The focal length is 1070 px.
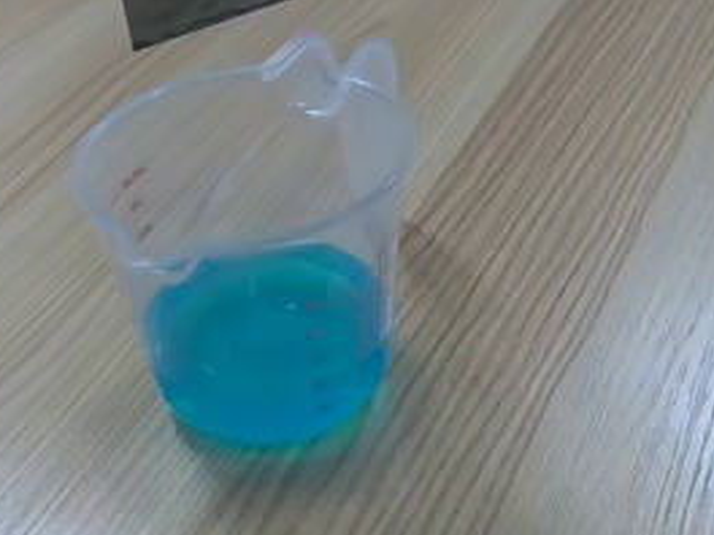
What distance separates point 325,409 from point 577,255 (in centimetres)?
12.3

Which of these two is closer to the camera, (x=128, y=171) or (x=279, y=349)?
(x=279, y=349)

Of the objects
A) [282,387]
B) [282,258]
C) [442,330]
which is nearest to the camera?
[282,258]

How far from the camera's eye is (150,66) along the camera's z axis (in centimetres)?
53.0

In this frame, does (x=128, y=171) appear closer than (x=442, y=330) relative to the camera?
Yes

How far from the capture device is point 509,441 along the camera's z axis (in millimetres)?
318

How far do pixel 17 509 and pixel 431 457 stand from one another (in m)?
0.13

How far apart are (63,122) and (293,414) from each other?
24.2cm

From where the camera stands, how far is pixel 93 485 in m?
0.31

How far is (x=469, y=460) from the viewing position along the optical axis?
1.026 feet

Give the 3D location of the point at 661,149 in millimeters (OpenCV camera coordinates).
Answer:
(118, -45, 436)

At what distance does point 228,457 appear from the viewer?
319 millimetres

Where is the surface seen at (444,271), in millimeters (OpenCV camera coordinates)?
(30, 2, 384)

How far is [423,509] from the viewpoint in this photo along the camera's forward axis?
30.0 centimetres

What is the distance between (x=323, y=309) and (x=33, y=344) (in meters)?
0.13

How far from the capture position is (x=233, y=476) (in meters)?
0.31

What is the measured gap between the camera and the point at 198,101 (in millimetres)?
328

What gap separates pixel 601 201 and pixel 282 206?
0.13 meters

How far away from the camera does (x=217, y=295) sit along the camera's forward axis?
277mm

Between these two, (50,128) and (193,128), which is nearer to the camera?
(193,128)

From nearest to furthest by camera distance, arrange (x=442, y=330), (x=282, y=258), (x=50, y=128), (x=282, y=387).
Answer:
(x=282, y=258)
(x=282, y=387)
(x=442, y=330)
(x=50, y=128)

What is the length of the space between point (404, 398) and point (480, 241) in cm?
8.5

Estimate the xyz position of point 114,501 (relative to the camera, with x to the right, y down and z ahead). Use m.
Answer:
(-0.072, 0.070, 0.308)
